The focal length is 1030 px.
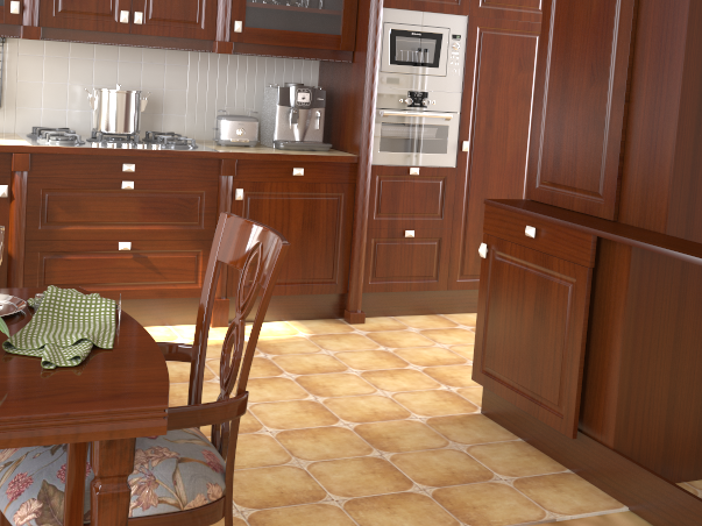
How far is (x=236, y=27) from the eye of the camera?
467cm

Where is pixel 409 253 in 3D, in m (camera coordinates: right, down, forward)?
(0.29, -0.05, 5.17)

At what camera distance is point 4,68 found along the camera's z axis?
4761mm

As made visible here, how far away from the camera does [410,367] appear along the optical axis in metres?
4.37

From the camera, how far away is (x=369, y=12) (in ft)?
15.7

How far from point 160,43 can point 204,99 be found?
0.62 metres

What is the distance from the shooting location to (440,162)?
5.15m

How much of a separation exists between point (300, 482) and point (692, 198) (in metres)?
1.46

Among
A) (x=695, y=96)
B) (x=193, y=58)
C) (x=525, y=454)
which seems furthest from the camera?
(x=193, y=58)

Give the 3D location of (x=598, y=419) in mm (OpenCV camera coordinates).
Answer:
(768, 482, 3230)

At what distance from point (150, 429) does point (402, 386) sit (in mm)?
2720

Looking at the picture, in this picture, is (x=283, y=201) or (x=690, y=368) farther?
(x=283, y=201)

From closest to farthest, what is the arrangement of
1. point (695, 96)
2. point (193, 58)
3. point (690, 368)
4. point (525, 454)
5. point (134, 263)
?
1. point (695, 96)
2. point (690, 368)
3. point (525, 454)
4. point (134, 263)
5. point (193, 58)

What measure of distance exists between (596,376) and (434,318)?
2048 millimetres

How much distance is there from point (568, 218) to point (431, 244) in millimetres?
1922

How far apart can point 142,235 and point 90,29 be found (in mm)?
933

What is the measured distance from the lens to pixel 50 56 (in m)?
4.83

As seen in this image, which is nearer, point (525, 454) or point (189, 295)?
point (525, 454)

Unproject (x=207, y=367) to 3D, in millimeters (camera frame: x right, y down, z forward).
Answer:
(-571, 412, 4179)

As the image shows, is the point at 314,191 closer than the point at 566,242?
No

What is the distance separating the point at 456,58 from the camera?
5070 millimetres

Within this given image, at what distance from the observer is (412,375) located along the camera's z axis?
4.26m

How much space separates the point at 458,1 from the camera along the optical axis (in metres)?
5.01
